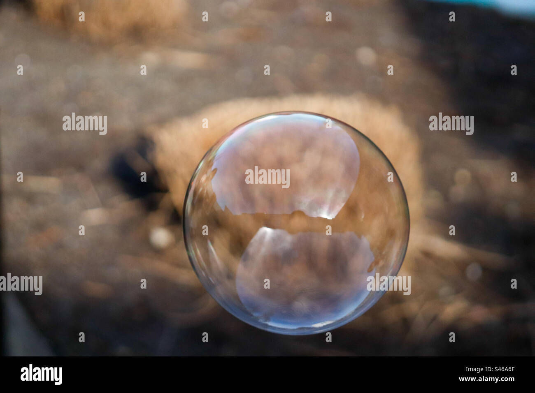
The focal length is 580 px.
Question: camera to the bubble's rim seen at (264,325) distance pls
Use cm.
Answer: Somewhere near 25.7 centimetres.

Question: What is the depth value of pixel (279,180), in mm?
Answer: 232 millimetres or so.

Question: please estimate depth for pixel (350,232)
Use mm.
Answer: 235 millimetres or so.

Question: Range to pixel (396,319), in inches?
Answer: It's 13.5 inches away.

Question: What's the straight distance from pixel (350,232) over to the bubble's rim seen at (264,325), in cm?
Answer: ~5.9 centimetres

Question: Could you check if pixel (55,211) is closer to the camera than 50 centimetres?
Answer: Yep.

